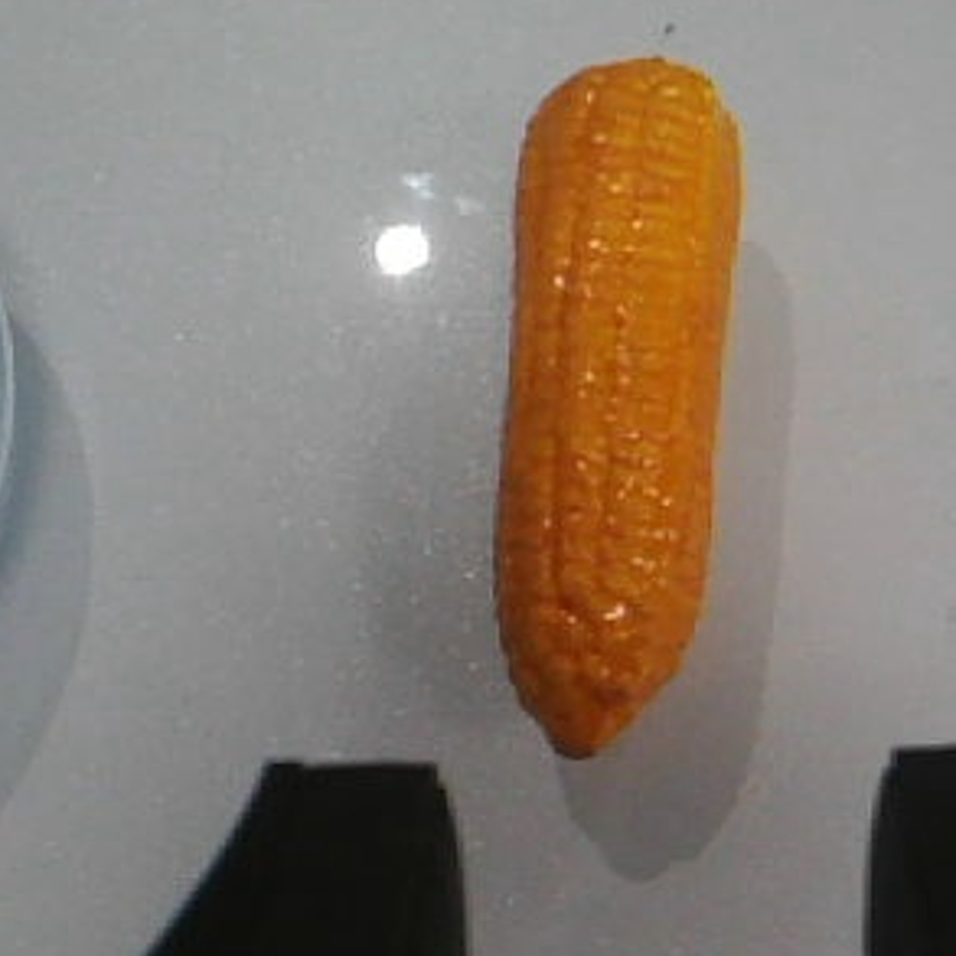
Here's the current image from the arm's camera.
What is the real-world size of the corn at (631, 190) at its longest?
A: 0.03 meters
B: 0.13 meters
C: 0.07 meters
D: 0.02 meters
B

Is the corn at (631, 190) more than 0.05 meters in width?
A: Yes
B: No
B

